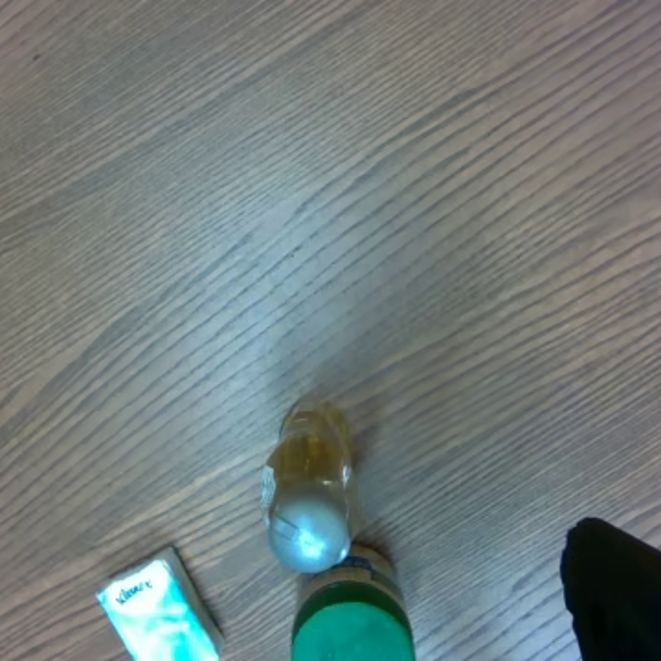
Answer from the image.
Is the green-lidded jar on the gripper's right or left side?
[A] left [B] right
B
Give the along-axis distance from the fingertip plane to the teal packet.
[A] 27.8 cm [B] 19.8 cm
B
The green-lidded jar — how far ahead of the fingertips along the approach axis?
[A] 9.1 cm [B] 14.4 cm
B
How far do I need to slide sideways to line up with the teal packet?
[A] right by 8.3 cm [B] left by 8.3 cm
B
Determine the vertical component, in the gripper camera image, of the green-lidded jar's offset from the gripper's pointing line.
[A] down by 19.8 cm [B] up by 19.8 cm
A
